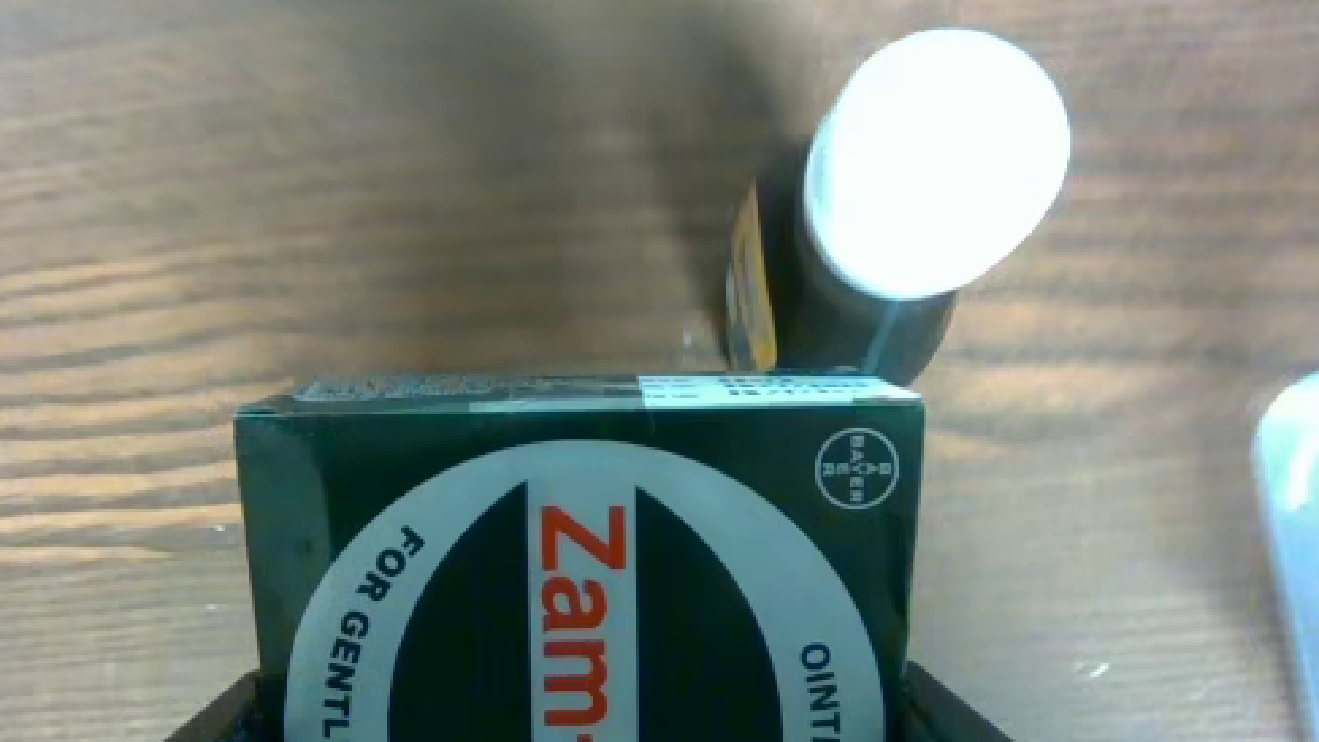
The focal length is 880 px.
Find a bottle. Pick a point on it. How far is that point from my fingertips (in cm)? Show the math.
Where the fingertips would meet: pixel (551, 717), depth ~ 9.5 cm
Bottle: pixel (887, 212), depth ~ 11.2 cm
Forward = object depth - fingertip depth = 11.2 - 9.5 = 1.7 cm
Right of the fingertips ~ 4.3 cm
Down from the fingertips ~ -5.8 cm
Distance = sqrt(forward**2 + right**2 + down**2) = sqrt(1.7**2 + 4.3**2 + (-5.8)**2) = 7.4 cm
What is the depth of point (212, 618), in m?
0.222
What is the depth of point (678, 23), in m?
0.233
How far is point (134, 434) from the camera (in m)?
0.229
